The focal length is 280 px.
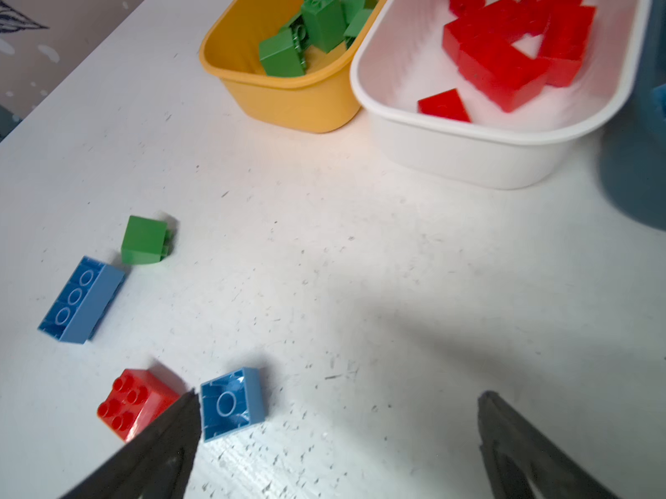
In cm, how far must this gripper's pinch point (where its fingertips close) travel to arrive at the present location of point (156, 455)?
5.1

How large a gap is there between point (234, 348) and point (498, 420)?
18.0cm

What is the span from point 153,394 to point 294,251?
13.4 cm

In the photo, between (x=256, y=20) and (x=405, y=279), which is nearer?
(x=405, y=279)

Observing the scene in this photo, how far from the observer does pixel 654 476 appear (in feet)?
0.436

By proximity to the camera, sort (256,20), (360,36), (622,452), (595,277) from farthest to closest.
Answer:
1. (256,20)
2. (360,36)
3. (595,277)
4. (622,452)

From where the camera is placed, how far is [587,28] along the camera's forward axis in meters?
0.212

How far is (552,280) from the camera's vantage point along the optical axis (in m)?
0.175

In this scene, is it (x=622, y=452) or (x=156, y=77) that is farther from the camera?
(x=156, y=77)

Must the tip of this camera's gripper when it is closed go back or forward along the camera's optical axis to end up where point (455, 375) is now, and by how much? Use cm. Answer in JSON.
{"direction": "forward", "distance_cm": 7.5}

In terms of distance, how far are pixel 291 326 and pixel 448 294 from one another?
11.3 cm

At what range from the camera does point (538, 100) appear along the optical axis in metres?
0.224

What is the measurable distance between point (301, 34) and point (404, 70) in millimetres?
137

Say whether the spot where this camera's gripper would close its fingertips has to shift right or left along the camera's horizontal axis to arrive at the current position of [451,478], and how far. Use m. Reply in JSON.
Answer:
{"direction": "right", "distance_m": 0.063}

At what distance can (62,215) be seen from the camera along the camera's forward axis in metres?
0.327

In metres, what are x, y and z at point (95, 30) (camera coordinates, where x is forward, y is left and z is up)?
(0.525, 0.441, 0.381)

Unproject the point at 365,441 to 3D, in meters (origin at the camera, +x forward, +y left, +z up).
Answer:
(0.169, -0.020, -0.108)

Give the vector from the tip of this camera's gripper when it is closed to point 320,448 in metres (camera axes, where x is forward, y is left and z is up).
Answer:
(0.079, 0.009, -0.065)

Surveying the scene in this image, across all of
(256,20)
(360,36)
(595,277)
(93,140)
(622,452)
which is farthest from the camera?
(93,140)

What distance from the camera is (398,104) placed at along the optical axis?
10.20 inches

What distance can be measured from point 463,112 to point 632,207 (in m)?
0.120

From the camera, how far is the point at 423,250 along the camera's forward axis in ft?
0.670

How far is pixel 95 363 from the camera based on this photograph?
23.9cm

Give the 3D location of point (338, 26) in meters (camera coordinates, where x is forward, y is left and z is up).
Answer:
(0.299, -0.007, 0.226)

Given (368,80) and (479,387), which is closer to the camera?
(479,387)

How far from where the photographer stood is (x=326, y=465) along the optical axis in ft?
0.557

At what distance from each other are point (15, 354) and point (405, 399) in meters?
0.350
